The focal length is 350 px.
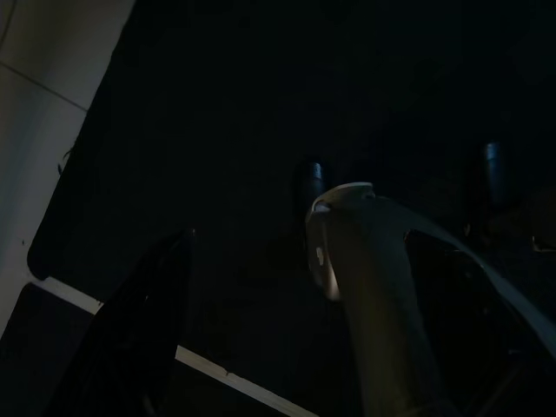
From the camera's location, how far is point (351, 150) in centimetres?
57.2

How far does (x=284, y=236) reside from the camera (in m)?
0.61

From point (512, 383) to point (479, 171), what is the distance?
561mm

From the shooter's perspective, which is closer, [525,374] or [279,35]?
[525,374]

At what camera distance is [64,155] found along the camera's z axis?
0.64m

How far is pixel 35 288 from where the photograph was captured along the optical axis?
2.294 ft

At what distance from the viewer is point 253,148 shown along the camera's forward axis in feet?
1.94

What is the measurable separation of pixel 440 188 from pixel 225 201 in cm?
36.5

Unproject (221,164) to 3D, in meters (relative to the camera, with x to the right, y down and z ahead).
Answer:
(-0.099, -0.080, 0.605)

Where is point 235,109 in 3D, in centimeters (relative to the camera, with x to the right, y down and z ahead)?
(-7.1, -17.0, 58.5)

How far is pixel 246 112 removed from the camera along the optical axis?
0.58m

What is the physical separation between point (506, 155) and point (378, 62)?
0.26 metres

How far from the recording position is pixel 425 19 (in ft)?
1.73

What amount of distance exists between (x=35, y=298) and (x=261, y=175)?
0.55 metres

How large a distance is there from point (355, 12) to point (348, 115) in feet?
0.51

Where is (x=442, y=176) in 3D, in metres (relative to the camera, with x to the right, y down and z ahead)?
(0.272, -0.055, 0.565)

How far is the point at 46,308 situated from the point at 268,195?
523 mm

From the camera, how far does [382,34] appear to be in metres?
0.54

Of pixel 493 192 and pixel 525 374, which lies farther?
pixel 493 192

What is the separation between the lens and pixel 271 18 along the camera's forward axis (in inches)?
21.59

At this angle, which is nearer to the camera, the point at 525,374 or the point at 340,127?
the point at 525,374
